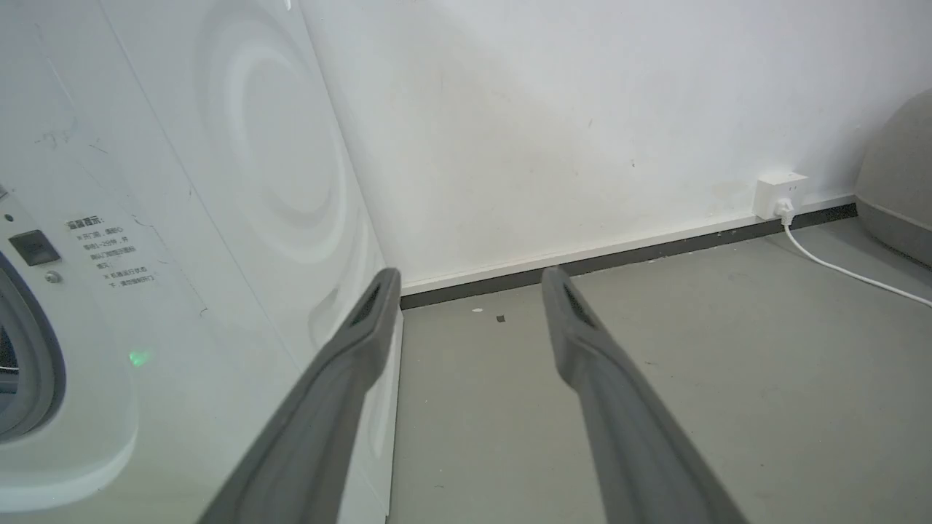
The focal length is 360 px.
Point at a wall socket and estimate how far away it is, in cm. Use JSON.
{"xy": [778, 184], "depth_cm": 77.2}
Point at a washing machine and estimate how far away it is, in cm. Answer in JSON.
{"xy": [192, 260], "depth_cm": 22.6}
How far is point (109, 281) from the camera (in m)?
0.21
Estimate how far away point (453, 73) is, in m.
0.64
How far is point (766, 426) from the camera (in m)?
0.50
